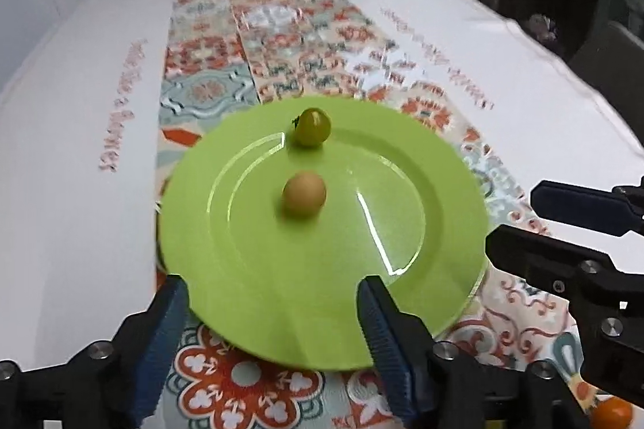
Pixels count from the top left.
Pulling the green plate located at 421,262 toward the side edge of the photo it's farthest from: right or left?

Left

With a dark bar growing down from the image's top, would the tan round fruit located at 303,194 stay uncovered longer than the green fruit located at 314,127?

Yes

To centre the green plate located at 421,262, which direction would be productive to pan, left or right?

Right

